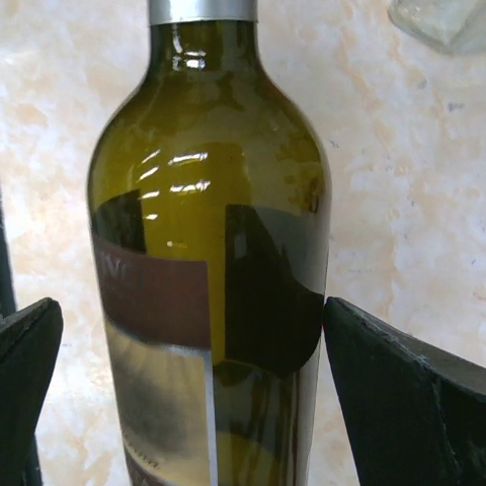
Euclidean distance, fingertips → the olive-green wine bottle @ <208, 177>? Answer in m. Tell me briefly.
The gap between the jaw tips and the olive-green wine bottle @ <208, 177> is about 0.057 metres.

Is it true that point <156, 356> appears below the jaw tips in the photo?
Yes.

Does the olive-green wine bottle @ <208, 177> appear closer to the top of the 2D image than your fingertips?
Yes.

